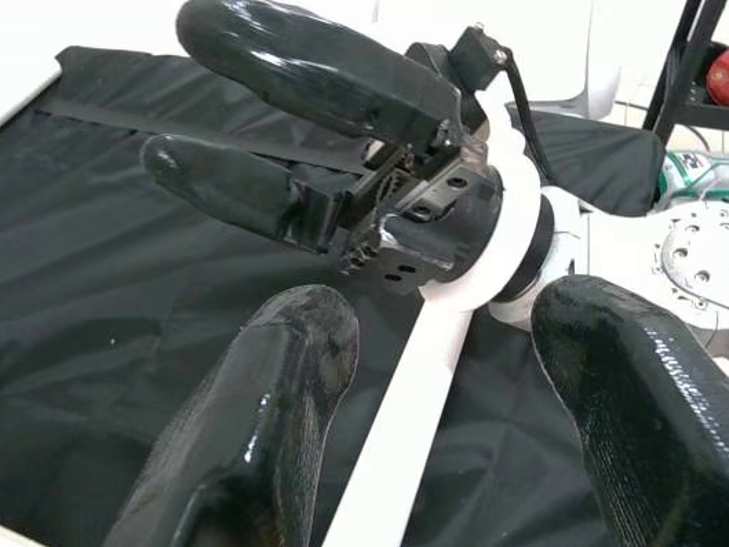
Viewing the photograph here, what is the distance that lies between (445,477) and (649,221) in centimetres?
15.7

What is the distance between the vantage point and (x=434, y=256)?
189mm

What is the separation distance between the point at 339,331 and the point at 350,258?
0.111m

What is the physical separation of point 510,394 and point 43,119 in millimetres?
512

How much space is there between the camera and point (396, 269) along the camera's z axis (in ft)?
0.646

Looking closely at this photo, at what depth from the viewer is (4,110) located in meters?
0.532

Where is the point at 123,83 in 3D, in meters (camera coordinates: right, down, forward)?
(-0.242, -0.192, 0.570)

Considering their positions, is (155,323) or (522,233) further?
(155,323)

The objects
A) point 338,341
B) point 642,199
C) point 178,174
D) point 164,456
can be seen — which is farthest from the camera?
point 642,199

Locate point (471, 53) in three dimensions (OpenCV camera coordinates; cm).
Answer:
(3.6, -7.3, 18.0)

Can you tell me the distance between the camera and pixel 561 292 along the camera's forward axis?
9.1cm

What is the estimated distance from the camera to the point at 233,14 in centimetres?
11.1

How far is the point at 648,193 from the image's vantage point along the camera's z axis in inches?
14.70

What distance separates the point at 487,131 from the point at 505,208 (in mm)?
28

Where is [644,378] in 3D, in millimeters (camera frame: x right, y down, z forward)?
(33, 12, 64)

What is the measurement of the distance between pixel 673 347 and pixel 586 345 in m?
0.016

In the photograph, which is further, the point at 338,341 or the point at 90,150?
the point at 90,150

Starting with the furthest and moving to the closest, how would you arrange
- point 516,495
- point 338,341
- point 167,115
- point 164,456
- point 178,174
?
point 167,115 > point 516,495 > point 178,174 > point 338,341 > point 164,456

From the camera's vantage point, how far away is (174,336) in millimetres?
364

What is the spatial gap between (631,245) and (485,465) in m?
0.135

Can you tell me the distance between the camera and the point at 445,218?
0.180 meters

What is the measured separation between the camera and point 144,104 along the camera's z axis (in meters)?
0.540

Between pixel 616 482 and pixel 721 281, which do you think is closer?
pixel 616 482
